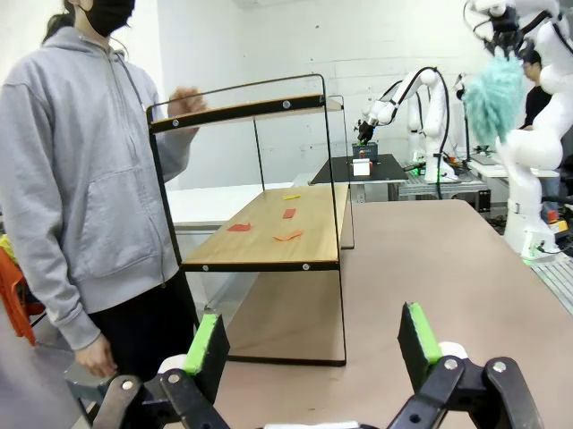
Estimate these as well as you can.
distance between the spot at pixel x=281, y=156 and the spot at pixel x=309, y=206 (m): 2.99
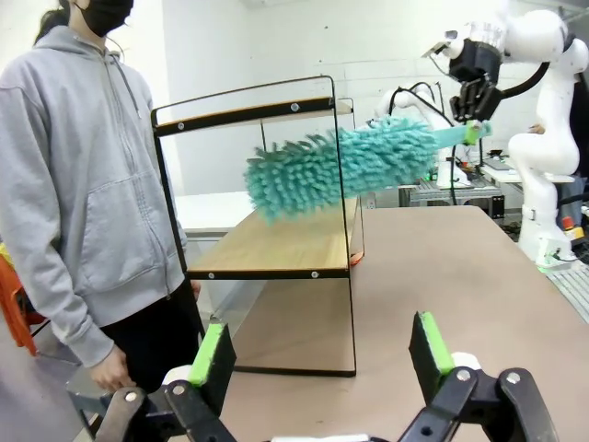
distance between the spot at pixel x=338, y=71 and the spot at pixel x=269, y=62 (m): 0.70
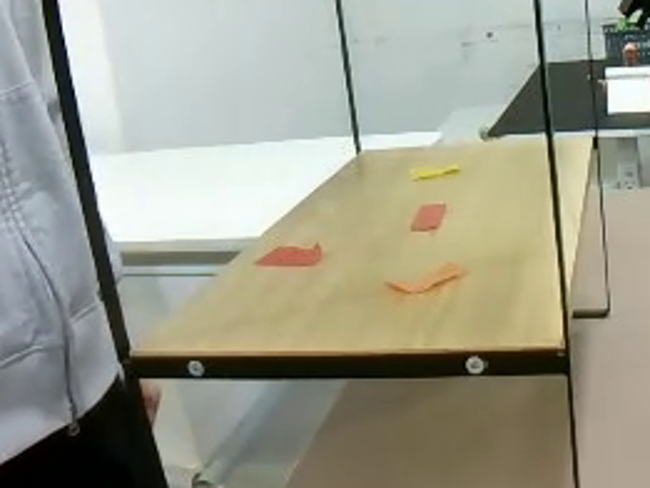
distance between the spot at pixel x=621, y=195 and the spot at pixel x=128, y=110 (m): 1.33
